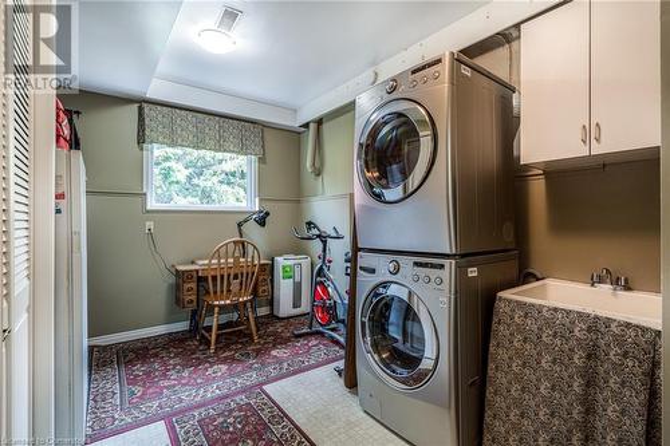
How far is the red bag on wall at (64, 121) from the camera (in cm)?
151.7
